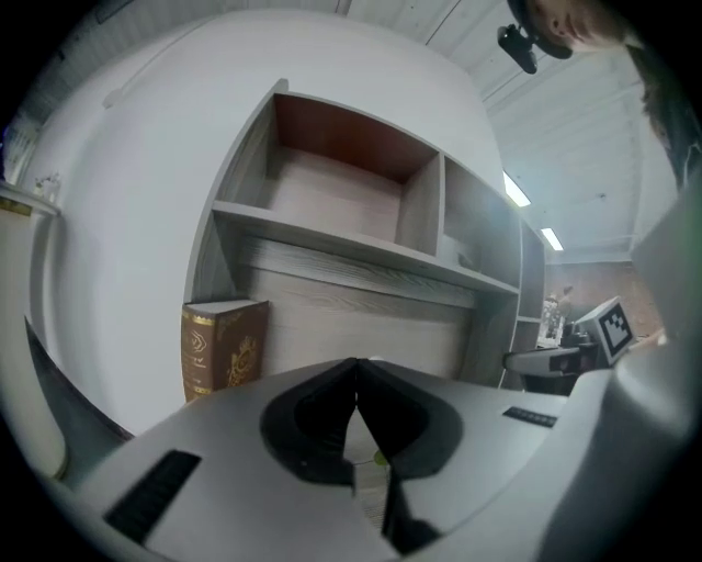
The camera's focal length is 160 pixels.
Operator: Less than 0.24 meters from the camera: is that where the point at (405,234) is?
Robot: Nope.
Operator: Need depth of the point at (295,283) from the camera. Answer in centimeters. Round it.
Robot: 30 centimeters.
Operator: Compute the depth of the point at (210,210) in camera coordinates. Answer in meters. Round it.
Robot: 0.15 meters.
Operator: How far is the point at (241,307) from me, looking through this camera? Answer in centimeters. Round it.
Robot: 18 centimeters.
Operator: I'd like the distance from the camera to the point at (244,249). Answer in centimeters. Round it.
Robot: 26 centimeters.
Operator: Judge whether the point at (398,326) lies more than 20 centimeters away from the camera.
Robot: Yep.
